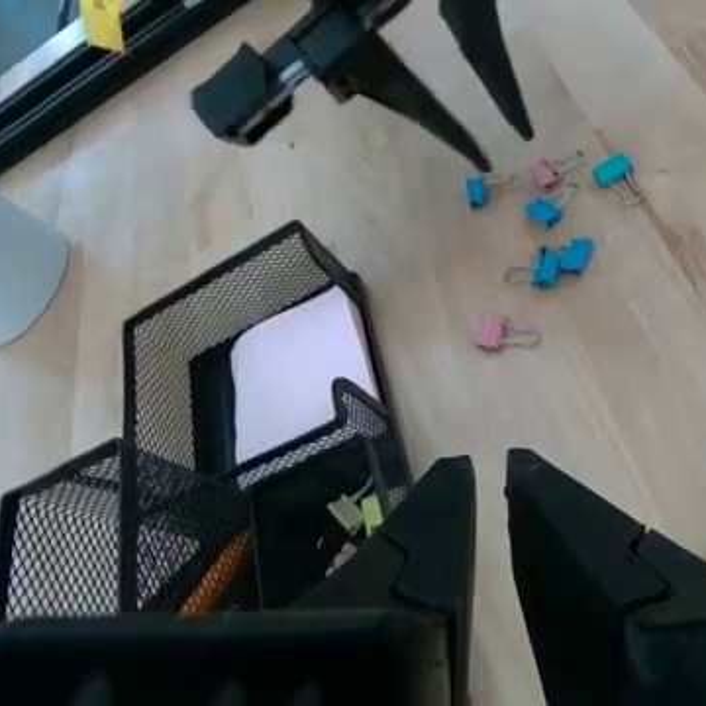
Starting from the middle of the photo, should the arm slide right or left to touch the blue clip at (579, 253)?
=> Right.
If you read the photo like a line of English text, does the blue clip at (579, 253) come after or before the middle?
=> After.
